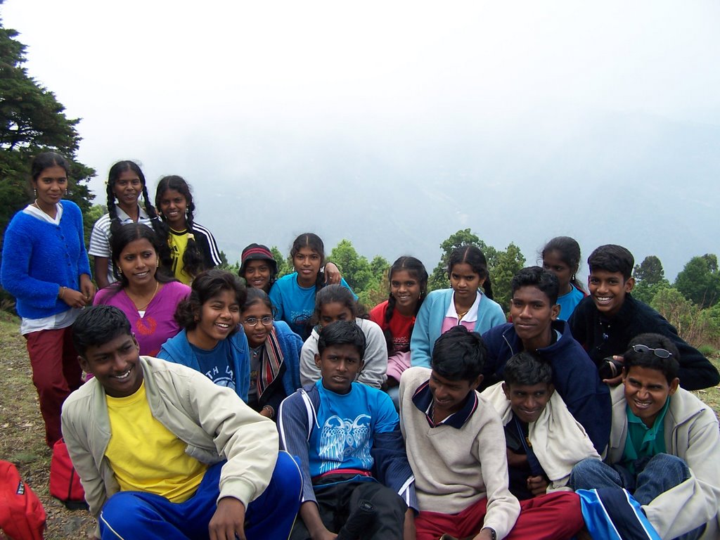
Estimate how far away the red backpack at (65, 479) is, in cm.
301.6
